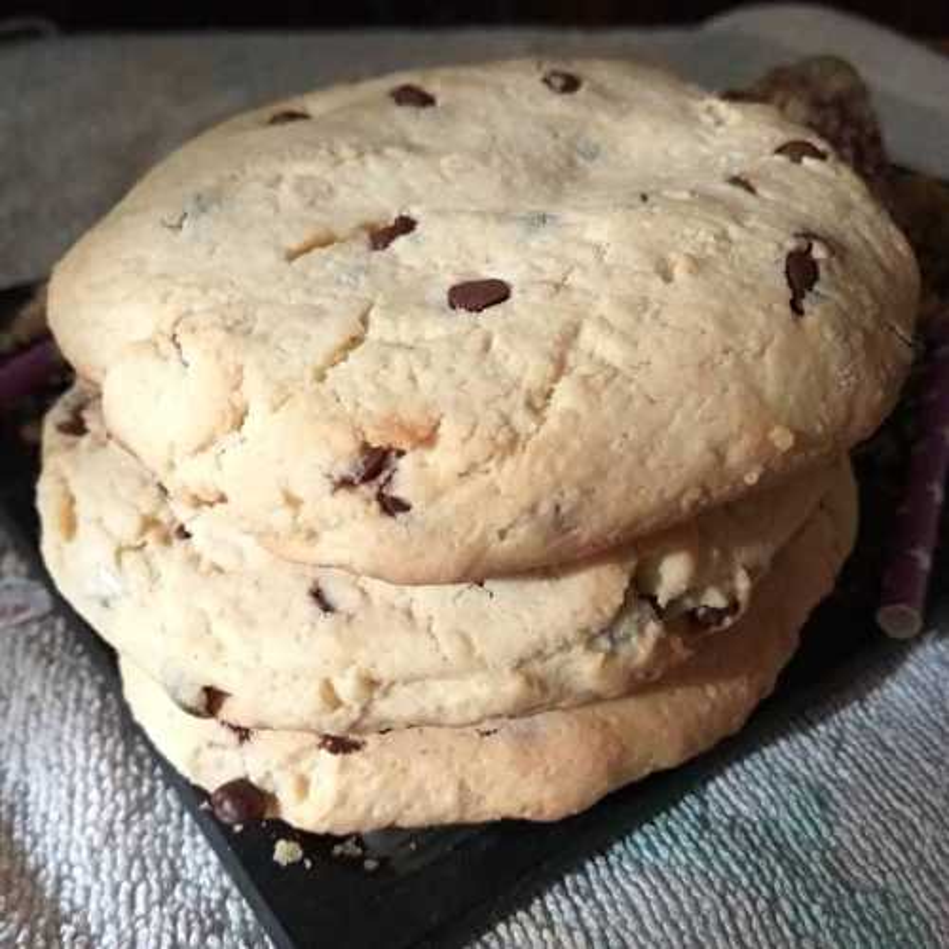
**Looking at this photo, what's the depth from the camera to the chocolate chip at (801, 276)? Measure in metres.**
Roughly 0.263 m

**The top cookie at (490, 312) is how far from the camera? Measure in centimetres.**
Roughly 25.6 cm

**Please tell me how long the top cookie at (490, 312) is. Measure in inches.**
Roughly 3.9 in

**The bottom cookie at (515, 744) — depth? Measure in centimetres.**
Roughly 27.3 cm

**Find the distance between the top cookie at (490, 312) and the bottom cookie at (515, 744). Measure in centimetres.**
Roughly 5.4 cm

